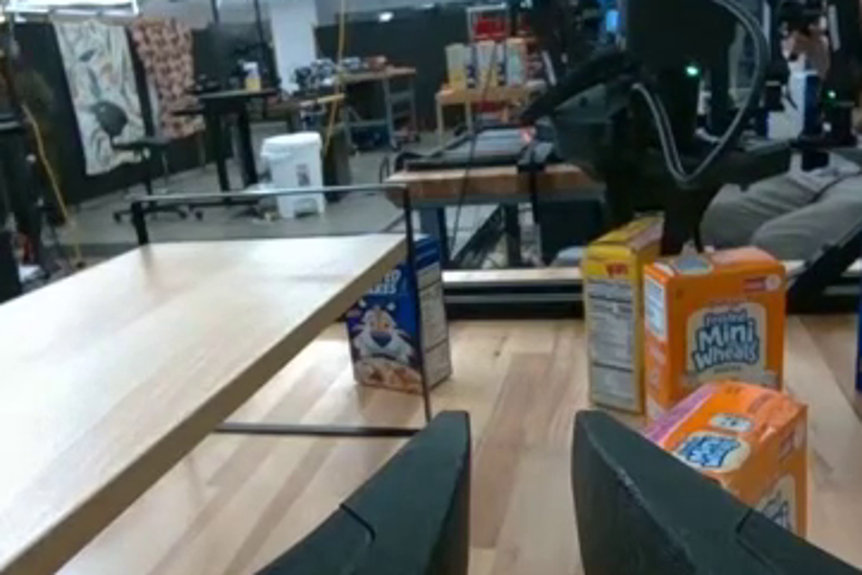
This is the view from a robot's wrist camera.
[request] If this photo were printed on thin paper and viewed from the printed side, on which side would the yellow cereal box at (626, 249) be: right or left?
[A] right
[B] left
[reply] A
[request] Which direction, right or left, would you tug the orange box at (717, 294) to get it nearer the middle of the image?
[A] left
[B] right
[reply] A
